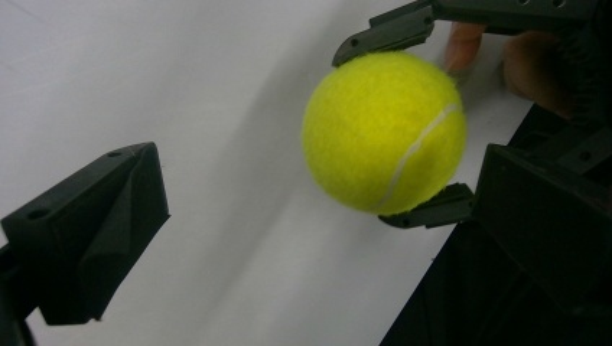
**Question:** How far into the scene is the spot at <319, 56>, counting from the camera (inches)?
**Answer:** The spot at <319, 56> sits about 7.5 in away.

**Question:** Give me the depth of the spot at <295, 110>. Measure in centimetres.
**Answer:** Looks like 19.4 cm.

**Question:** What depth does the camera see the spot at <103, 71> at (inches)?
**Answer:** 7.0 in from the camera.

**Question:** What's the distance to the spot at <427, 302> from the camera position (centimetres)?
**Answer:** The depth is 21.7 cm.

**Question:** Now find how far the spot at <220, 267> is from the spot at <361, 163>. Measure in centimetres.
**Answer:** roughly 13.5 cm

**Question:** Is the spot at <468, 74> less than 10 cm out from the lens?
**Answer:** No.

